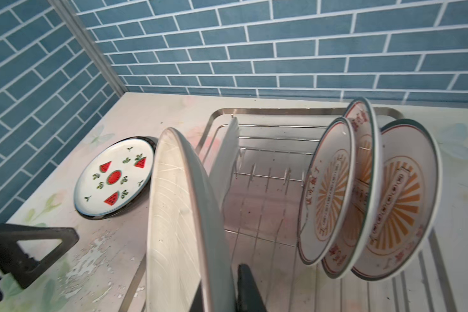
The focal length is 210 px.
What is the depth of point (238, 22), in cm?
49.7
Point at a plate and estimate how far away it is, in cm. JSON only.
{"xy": [410, 193], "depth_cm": 21.0}
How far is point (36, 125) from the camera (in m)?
0.640
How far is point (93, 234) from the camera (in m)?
0.470
